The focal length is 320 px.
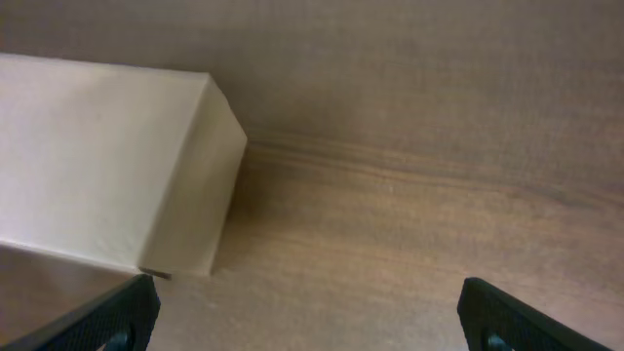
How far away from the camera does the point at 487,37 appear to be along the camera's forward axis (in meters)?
0.34

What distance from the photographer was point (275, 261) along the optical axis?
0.879 ft

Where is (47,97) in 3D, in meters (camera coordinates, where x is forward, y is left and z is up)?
(0.227, 0.190, 0.056)

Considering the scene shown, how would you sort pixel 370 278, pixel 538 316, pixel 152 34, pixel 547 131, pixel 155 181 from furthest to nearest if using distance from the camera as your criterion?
pixel 152 34
pixel 547 131
pixel 370 278
pixel 155 181
pixel 538 316

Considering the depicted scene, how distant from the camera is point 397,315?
24.3 cm

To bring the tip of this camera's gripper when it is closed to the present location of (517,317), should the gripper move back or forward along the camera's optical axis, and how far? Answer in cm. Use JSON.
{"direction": "back", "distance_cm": 2.5}

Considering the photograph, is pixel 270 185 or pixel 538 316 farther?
pixel 270 185

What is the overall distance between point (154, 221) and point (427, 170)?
224 mm

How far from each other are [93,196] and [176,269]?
0.231ft

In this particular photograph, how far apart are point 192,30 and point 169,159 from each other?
0.835ft

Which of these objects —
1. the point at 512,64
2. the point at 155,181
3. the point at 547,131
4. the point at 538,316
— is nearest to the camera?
the point at 538,316

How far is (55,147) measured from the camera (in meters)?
0.21

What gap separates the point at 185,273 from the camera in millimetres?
272

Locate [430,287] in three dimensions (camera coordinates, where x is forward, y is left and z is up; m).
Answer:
(0.249, -0.096, -0.089)

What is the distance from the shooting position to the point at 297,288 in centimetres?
25.8

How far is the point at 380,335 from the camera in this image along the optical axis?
0.24 m

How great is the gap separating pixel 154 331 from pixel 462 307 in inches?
9.96

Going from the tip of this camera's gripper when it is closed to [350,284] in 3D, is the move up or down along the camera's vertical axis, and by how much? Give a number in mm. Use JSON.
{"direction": "down", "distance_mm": 54}

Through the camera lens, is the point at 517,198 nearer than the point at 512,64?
Yes

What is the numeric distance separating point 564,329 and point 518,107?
0.29 metres

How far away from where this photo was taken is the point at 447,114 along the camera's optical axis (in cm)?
30.5

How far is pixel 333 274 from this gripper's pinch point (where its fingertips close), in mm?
172

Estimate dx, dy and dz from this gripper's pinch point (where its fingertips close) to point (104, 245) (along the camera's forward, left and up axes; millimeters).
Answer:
(85, 117, -6)

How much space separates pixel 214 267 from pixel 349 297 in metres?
0.12

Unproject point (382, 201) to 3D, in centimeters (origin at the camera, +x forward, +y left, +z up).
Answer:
(27.9, -6.5, -2.4)

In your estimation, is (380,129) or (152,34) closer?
(380,129)

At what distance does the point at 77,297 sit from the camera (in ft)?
0.90
